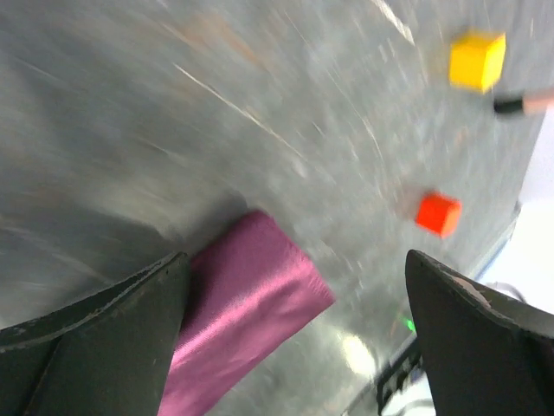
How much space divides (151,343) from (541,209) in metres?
0.672

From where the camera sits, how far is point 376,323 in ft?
1.189

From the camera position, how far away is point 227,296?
169 mm

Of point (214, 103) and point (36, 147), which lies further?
point (214, 103)

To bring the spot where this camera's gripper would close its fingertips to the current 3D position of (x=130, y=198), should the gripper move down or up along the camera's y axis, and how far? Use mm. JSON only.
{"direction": "up", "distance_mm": 22}

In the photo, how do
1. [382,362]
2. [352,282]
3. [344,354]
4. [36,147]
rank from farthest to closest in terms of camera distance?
[382,362], [344,354], [352,282], [36,147]

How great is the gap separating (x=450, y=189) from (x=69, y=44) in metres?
0.332

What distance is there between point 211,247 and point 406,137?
15.6cm

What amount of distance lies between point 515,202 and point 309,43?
1.820ft

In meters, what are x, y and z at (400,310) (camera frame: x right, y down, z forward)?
(0.133, 0.110, 0.394)

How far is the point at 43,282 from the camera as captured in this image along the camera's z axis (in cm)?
12.6

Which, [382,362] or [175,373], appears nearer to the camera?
[175,373]

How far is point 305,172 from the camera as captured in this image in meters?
0.192

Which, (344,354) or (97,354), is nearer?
(97,354)

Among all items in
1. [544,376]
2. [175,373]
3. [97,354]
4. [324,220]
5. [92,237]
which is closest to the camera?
[544,376]

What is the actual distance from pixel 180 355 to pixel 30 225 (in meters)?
0.082

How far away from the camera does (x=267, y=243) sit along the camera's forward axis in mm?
178

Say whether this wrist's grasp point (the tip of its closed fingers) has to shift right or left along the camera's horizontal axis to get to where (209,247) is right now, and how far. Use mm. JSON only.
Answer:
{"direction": "left", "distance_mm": 37}

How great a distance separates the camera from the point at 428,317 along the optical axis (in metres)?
0.116

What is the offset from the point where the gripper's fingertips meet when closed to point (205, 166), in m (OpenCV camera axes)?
(-0.035, -0.035, 0.001)

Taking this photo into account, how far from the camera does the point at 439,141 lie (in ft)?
0.938

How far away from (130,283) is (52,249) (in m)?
0.035

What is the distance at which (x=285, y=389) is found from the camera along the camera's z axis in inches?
11.11

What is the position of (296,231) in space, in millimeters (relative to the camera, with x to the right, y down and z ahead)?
(11, 13, 208)

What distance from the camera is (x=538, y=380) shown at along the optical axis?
6.2 centimetres

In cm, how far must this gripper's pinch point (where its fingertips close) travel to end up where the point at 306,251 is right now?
7.5

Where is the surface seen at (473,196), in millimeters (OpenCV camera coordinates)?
(222, -13, 407)
